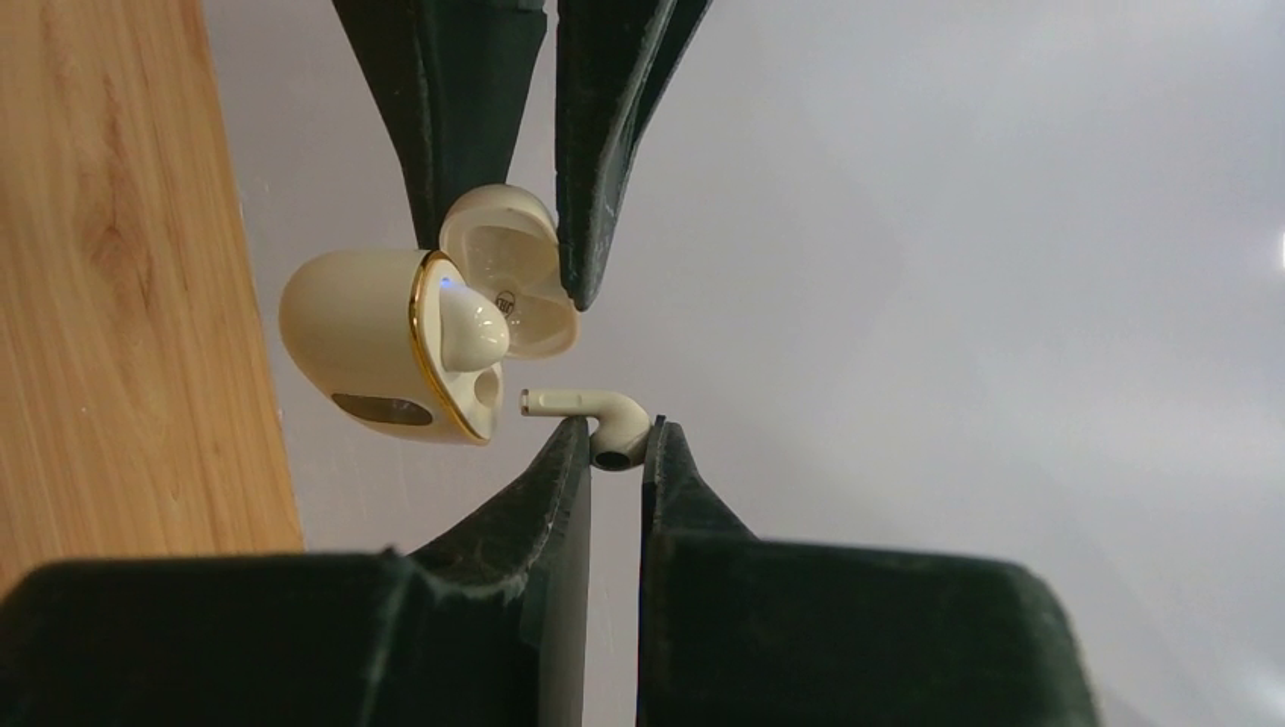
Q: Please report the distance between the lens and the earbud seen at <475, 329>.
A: About 11.6 centimetres.
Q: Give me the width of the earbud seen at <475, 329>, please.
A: About 1.2 centimetres.
